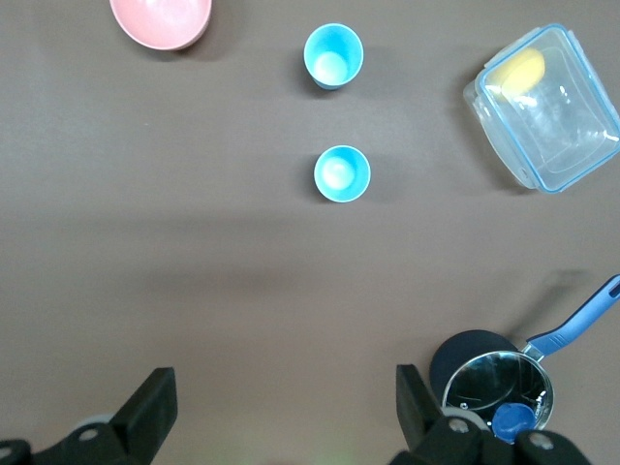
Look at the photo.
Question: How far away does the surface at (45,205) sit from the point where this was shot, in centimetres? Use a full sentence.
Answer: The z-distance from the camera to the surface at (45,205) is 60.2 centimetres.

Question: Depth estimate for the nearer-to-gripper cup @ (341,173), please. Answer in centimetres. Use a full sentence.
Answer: The range from the camera to the nearer-to-gripper cup @ (341,173) is 57.5 centimetres.

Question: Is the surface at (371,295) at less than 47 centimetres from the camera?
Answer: No.

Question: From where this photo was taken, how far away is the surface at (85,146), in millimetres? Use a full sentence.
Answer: The distance between the lens and the surface at (85,146) is 585 millimetres.

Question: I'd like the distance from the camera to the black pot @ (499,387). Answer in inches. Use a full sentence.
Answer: Looking through the camera, the black pot @ (499,387) is about 22.9 inches away.

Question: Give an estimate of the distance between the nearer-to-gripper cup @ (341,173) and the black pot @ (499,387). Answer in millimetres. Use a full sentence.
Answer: A straight line from the nearer-to-gripper cup @ (341,173) to the black pot @ (499,387) would be 415 millimetres long.

